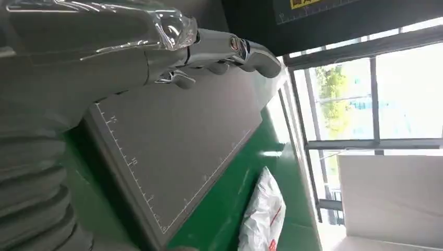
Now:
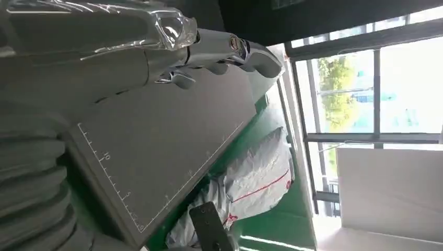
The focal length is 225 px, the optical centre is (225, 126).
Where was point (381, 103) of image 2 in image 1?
[379, 110]
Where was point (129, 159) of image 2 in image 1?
[153, 163]
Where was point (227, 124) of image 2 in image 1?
[237, 131]
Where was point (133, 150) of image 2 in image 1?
[156, 155]
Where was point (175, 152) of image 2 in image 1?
[192, 158]
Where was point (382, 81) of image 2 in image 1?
[379, 88]
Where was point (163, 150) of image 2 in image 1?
[181, 156]
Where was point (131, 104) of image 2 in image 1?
[154, 113]
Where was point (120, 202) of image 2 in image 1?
[145, 203]
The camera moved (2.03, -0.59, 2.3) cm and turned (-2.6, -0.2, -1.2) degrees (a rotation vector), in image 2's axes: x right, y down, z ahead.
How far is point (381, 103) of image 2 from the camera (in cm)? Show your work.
In image 1: (379, 110)
Lens distortion: small
With the camera's turn undone = (379, 110) rotated by (2.6, 0.2, 1.2) degrees = (381, 103)
Shift in x = 381 - 381 = 0 px, too small to triangulate
Depth by eye ≈ 230.3 cm
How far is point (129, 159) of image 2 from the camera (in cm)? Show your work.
In image 1: (153, 163)
Lens distortion: small
With the camera's turn undone = (153, 163) rotated by (2.6, 0.2, 1.2) degrees = (154, 151)
Shift in x = 154 - 129 = 25 px
Pixels from centre = 154 - 225 = -71 px
Depth = (focal length · move right - pixels from centre · move ahead) / shift = (225 · 2.03 - (-71) · 2.3) / 25 = (456.75 - (-163.3)) / 25 = 620.05 / 25 = 24.8 cm
